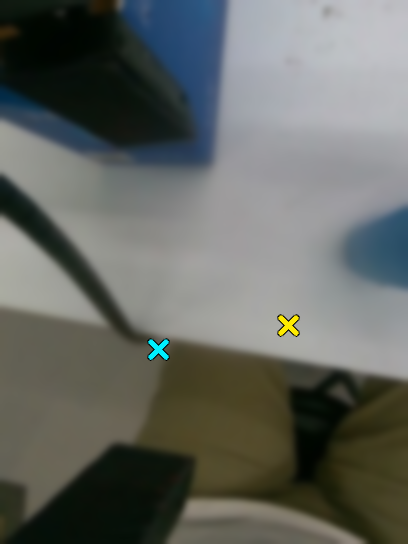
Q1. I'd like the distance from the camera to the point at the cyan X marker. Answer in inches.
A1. 38.7 inches

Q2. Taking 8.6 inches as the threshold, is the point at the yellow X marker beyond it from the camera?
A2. Yes

